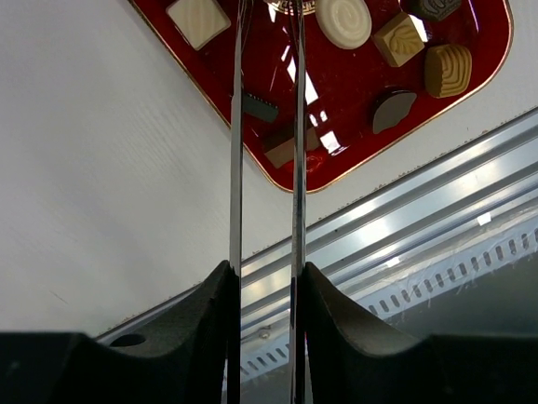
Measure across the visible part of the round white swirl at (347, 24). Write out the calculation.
True size ≈ 2.9 cm
Edge pixels: (319, 24), (371, 24)
Size in pixels = 371 - 319 = 52 px
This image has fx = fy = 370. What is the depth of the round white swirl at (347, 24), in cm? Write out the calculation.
Depth = focal length · true size / size in pixels = 370 · 2.9 / 52 = 20.6 cm
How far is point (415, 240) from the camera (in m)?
0.30
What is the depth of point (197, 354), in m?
0.07
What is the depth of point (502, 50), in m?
0.21
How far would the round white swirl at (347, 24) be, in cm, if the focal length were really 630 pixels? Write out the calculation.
Depth = focal length · true size / size in pixels = 630 · 2.9 / 52 = 35.1 cm
